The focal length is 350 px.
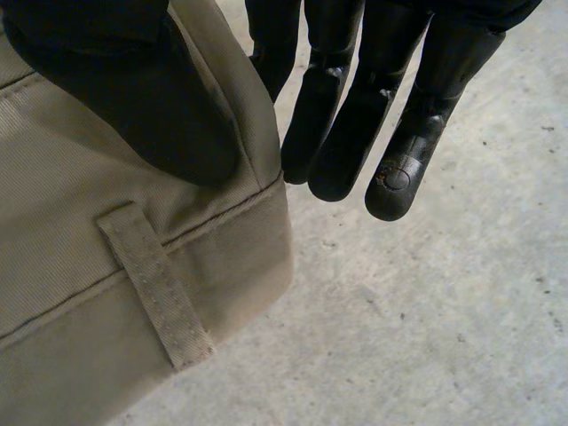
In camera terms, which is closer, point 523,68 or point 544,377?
point 544,377

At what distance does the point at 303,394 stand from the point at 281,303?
0.534ft

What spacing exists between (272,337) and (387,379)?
0.719 feet

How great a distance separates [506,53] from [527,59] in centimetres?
4.5

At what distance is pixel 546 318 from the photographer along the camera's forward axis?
0.630 m

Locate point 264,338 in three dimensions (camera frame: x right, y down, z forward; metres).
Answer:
(-0.031, 0.240, 0.653)

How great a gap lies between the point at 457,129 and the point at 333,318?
46.5cm

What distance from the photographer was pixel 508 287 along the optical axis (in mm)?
646

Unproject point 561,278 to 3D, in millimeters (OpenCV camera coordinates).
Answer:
(522, 127, 645)

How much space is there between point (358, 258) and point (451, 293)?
182mm

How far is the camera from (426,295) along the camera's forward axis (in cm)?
65.2

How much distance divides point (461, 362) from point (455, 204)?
29.3 cm

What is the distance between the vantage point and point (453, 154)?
2.338 feet

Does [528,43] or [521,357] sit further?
[528,43]

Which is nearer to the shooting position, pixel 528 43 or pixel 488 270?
pixel 488 270

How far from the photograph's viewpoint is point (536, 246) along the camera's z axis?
66.1cm

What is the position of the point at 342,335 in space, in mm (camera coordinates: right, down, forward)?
(113, 231, 644)

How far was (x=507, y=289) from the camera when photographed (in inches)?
25.41

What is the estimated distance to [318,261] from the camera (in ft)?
2.229

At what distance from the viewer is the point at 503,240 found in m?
0.667

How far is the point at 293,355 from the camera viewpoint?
642 mm
